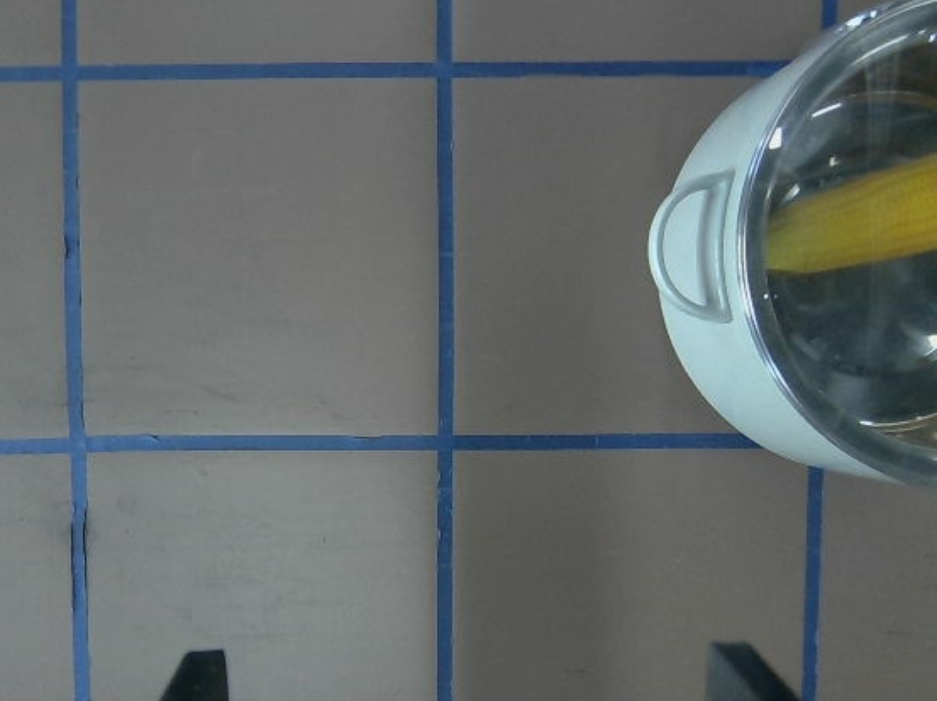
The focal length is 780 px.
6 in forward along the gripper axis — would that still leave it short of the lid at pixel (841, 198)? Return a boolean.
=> True
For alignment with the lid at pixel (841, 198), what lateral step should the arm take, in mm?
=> 226 mm to the right.
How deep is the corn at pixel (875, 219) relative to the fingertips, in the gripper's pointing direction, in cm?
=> Approx. 26.7 cm.
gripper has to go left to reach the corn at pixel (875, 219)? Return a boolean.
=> False
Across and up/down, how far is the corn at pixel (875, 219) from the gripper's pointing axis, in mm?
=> 240 mm to the right and 117 mm up.
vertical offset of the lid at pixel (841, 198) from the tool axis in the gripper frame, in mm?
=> 129 mm up.
